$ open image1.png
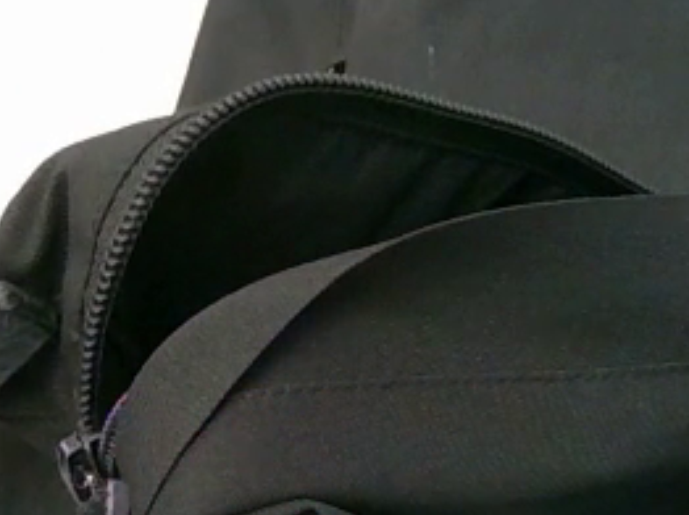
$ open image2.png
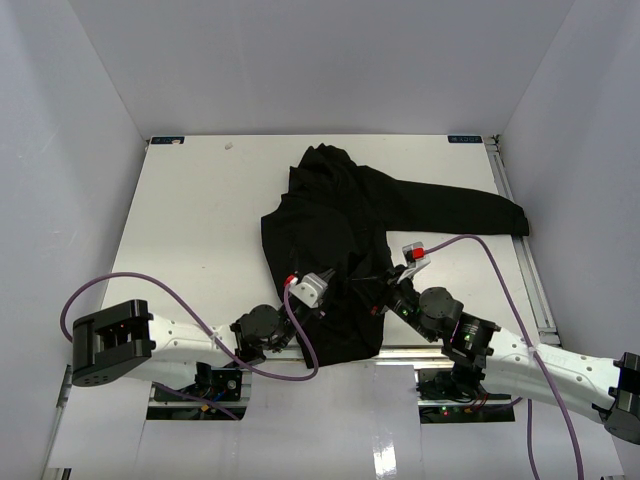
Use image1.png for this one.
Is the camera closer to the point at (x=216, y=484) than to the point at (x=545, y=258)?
Yes
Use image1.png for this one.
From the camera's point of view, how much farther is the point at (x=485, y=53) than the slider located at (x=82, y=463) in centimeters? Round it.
15 centimetres
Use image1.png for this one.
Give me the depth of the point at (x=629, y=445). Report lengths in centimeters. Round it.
15 centimetres
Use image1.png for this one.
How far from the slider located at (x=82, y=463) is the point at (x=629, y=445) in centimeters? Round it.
8 centimetres
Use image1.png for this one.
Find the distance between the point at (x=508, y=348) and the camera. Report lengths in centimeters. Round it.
14 centimetres
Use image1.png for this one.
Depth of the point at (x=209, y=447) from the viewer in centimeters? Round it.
13 centimetres
